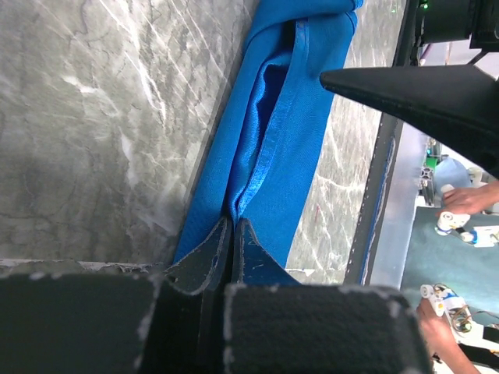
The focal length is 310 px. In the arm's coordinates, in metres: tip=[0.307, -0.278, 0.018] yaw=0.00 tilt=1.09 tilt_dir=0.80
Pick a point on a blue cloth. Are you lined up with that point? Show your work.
Blue cloth: pixel (259, 171)
Spot straight below the gripper: (222, 221)
Error right in the image ≈ 0.008 m
Error up in the image ≈ 0.027 m
Image right, in the arm's axes = (cos(yaw), sin(yaw)) = (cos(0.00), sin(0.00)) = (1.000, 0.000)
Image up, in the arm's axes = (-sin(yaw), cos(yaw)) = (0.000, 1.000)
Move = error right × image right + error up × image up = 0.008 × (1.000, 0.000) + 0.027 × (0.000, 1.000) = (0.008, 0.027) m
New position = tip + move = (0.307, -0.278) + (0.008, 0.027) = (0.315, -0.251) m
Length of the move = √(0.008² + 0.027²) = 0.028 m
Lined up (within 0.02 m)? 0.028 ≥ 0.02, so no
